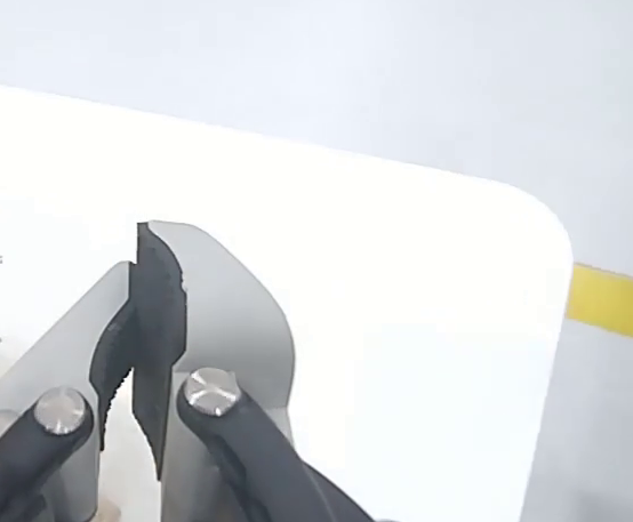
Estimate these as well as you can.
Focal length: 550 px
1. Depth check: which is nearer the camera, the point at 342,387 or the point at 570,446?
The point at 342,387
2. Depth estimate for the point at 418,515, please. Measure in inches.
Around 11.9 inches
3. How far back from the lens is the point at 200,13, in inches?
Around 53.6 inches
4. Camera distance of the point at 83,178, in inches?
Around 15.7 inches
5. Quick one: the point at 55,99 or the point at 610,313, which is farther out from the camera?
The point at 610,313
6. The point at 418,515 and the point at 83,178: distance, in inches?
Around 12.4 inches
7. Roughly how far is the point at 200,13 from the point at 570,446 in the actual scene, in inches?
Around 47.0 inches
